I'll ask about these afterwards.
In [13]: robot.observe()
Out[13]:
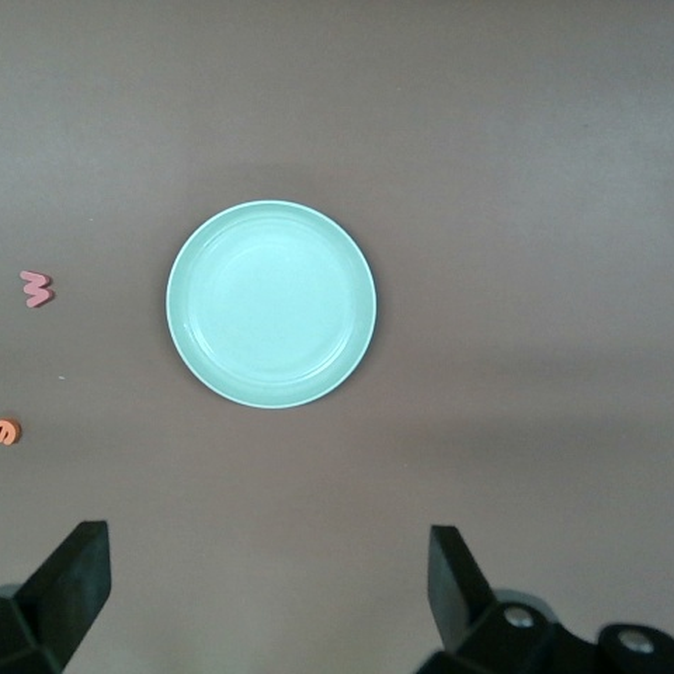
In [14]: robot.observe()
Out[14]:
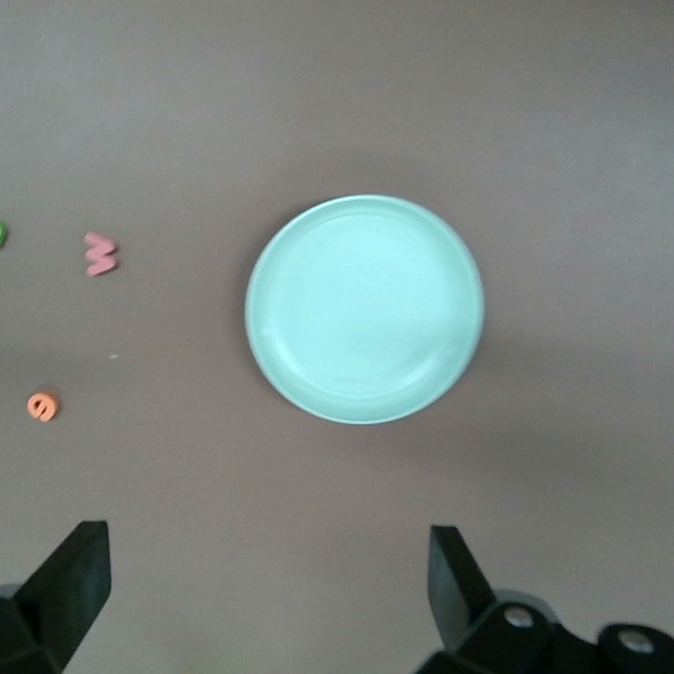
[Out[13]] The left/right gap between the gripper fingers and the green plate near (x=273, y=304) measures 2.1 centimetres left.
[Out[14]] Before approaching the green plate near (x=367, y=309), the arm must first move 6.4 centimetres right and 4.9 centimetres up.
